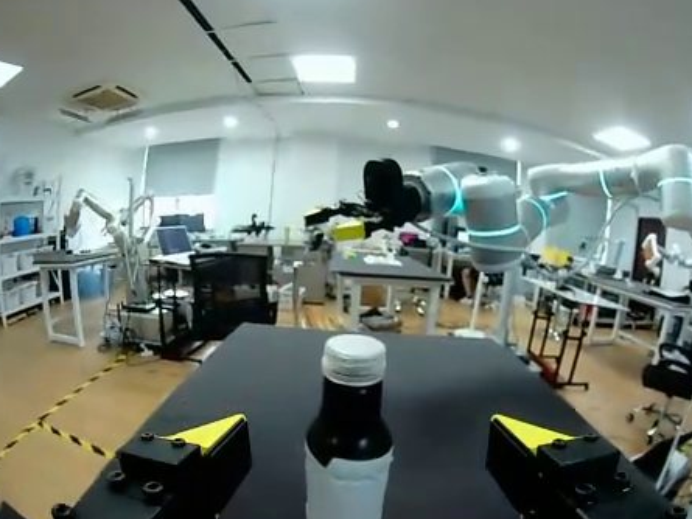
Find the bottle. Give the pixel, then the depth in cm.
x=350, y=457, 18 centimetres
